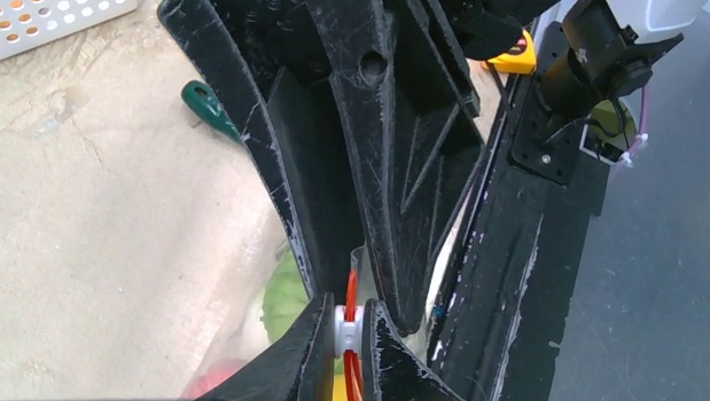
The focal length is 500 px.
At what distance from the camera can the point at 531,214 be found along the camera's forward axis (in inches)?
18.82

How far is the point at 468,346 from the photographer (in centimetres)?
42.1

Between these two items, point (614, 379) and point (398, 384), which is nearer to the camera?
point (398, 384)

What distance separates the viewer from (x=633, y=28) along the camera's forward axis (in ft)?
1.264

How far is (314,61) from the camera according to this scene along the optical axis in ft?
0.562

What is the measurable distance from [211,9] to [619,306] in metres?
0.460

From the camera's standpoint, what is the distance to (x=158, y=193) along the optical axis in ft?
1.359

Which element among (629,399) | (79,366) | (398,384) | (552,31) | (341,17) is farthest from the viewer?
(552,31)

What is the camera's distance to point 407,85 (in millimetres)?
169

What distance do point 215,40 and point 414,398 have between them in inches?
5.07

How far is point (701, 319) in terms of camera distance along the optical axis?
0.479 metres

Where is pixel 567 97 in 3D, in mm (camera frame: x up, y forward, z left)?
(102, 488, -211)

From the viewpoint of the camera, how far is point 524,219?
1.559 ft

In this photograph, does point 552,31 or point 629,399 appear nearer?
point 629,399

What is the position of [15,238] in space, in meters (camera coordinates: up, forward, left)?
(-0.029, 0.379, 0.255)

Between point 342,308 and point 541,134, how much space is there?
43.6 centimetres

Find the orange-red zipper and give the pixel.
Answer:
[351,293]
